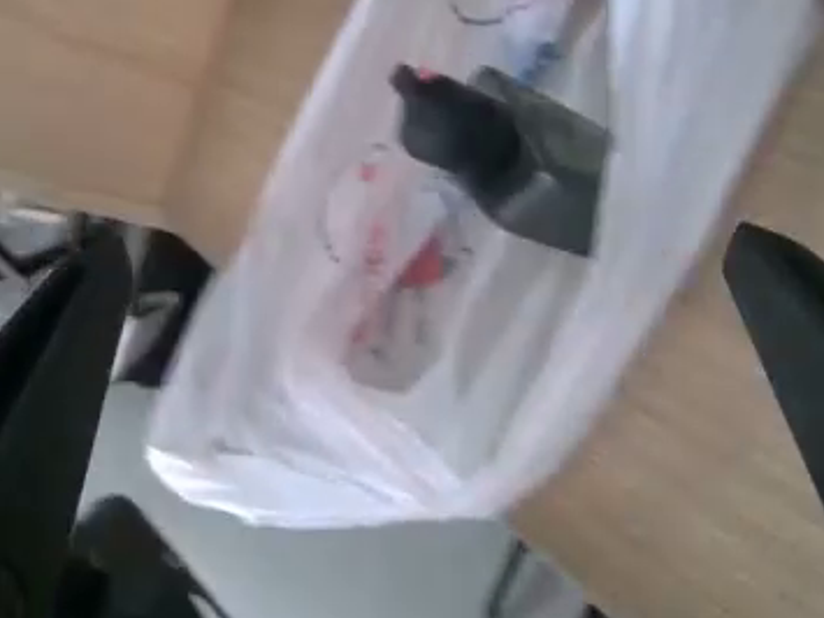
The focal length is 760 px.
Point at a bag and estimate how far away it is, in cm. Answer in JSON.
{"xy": [407, 351], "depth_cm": 39.8}
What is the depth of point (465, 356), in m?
0.372
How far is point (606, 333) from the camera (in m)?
0.333
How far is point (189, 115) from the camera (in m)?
0.628
